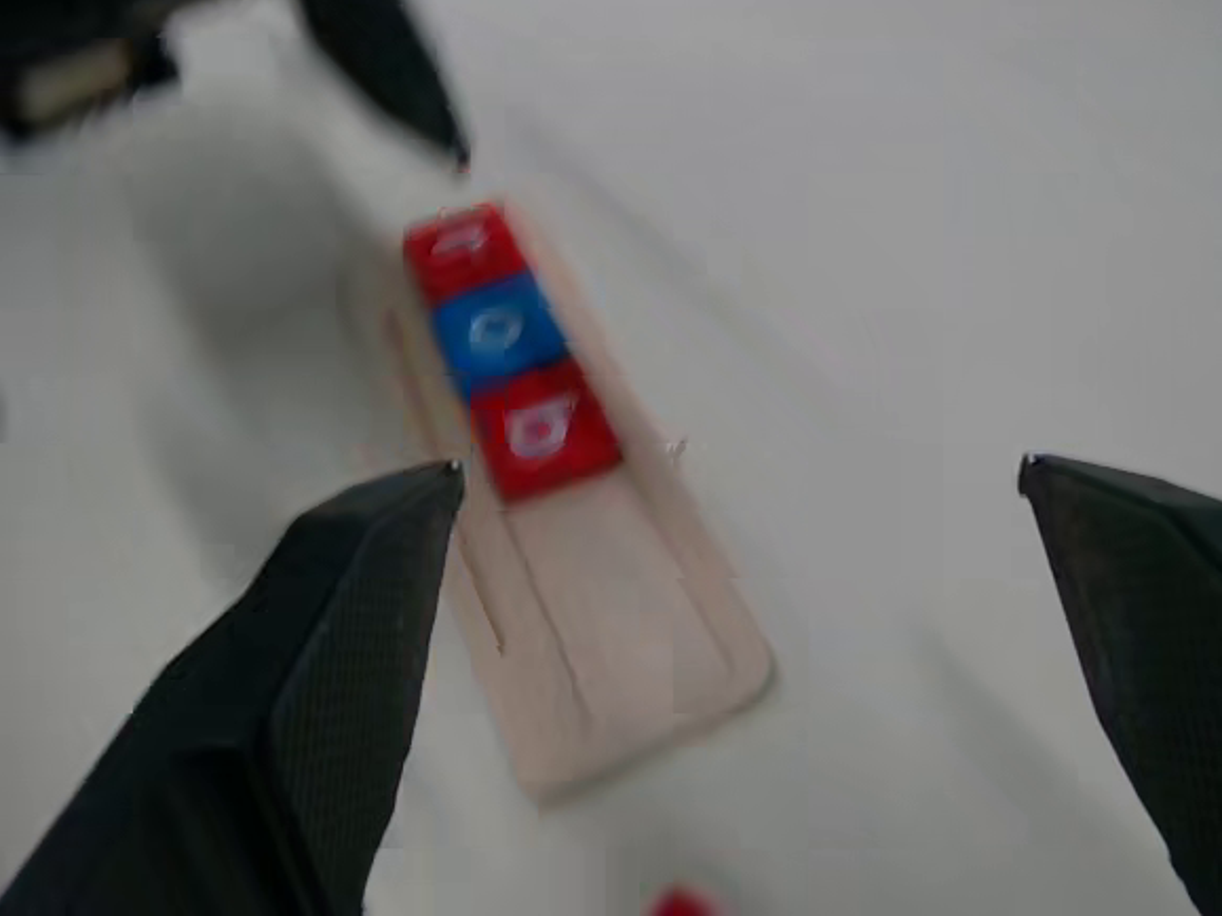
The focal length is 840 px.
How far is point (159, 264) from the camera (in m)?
0.267
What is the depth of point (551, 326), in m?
0.232
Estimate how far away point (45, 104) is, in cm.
17.3
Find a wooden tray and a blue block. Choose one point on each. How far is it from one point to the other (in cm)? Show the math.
Wooden tray: at (611, 632), depth ≈ 19.7 cm
Blue block: at (497, 334), depth ≈ 23.0 cm
Offset across the image ≈ 8.0 cm
Depth offset = 23.0 - 19.7 = 3.3 cm
Total distance = √(offset across the image² + depth offset²) = √(8.0² + 3.3²) = 8.7 cm
